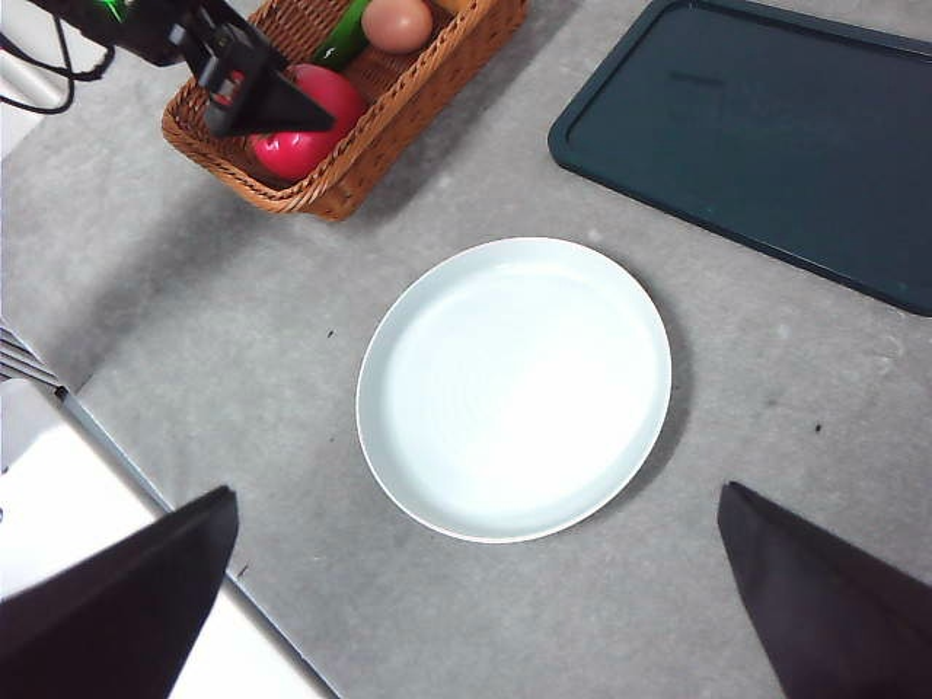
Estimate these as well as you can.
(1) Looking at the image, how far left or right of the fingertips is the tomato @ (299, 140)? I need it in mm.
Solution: 122 left
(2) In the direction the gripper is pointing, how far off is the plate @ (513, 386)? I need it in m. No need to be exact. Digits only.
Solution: 0.25
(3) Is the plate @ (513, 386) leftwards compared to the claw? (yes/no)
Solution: No
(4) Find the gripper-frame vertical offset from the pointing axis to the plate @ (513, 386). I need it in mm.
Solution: 88 down
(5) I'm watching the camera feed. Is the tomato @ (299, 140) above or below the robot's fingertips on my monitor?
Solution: Above
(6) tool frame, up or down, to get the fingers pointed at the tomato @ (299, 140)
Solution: up
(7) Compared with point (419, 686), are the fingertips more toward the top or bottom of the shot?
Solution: Top
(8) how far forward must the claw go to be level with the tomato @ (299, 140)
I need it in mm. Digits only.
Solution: 369
